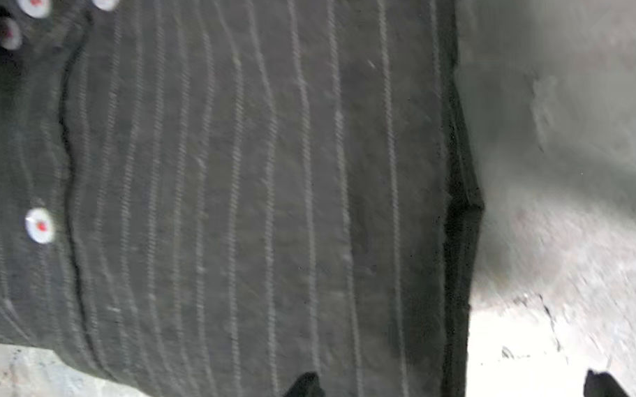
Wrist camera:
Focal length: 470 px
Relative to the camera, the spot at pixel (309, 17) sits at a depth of 125 millimeters.
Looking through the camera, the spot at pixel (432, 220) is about 120 millimeters away.
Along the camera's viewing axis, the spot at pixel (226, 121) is 148 millimeters out.
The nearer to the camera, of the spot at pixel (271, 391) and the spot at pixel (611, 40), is the spot at pixel (611, 40).
